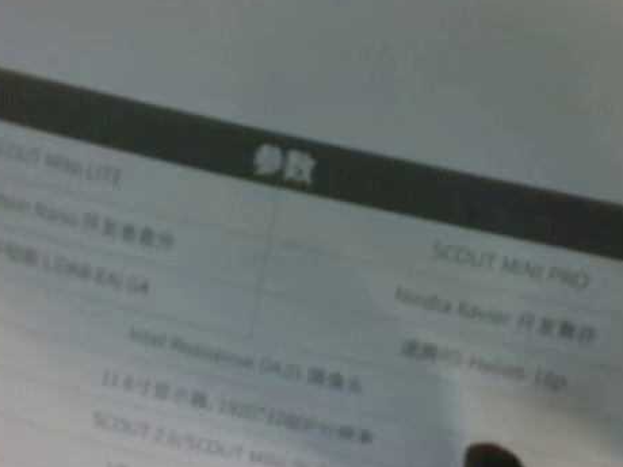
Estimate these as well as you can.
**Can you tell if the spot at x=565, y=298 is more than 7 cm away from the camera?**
Yes.

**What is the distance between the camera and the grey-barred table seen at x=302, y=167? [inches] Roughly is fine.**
5 in.

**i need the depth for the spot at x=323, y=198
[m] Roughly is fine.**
0.14 m.

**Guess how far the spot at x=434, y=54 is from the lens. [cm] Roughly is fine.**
13 cm.

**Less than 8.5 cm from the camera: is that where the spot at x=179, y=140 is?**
No.

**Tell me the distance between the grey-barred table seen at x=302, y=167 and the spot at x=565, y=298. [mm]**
48 mm.

